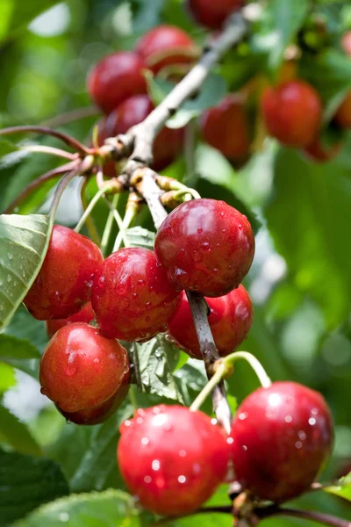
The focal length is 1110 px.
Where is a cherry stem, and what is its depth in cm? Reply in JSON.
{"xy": [252, 364], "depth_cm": 20.9}
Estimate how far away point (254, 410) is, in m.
0.194
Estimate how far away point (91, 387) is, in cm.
22.5
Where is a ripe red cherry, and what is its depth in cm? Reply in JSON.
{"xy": [281, 440], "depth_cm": 19.1}
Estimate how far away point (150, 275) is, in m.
0.227
